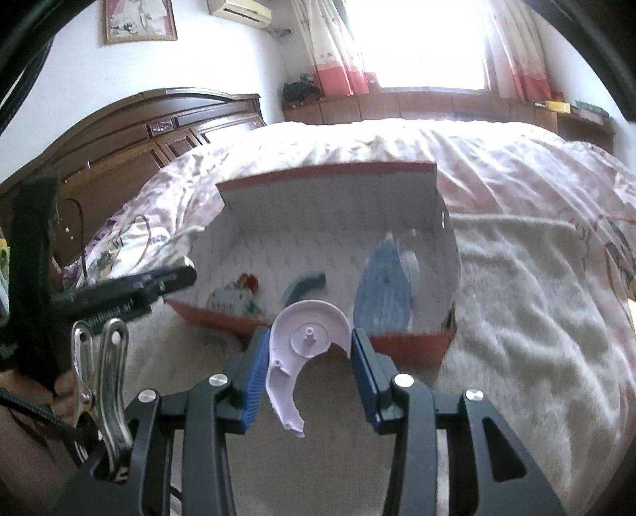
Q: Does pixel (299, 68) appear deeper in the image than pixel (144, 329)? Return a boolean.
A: True
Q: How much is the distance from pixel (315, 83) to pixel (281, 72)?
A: My estimate is 17.4 in.
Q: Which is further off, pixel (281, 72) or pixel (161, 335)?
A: Pixel (281, 72) is the farther one.
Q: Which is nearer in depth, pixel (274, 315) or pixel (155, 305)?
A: Closer: pixel (274, 315)
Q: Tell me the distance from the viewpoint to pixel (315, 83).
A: Its depth is about 76.7 in.
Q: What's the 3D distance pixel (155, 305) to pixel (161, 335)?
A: Around 2.2 in.
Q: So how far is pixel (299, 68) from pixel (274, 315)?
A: approx 115.6 in
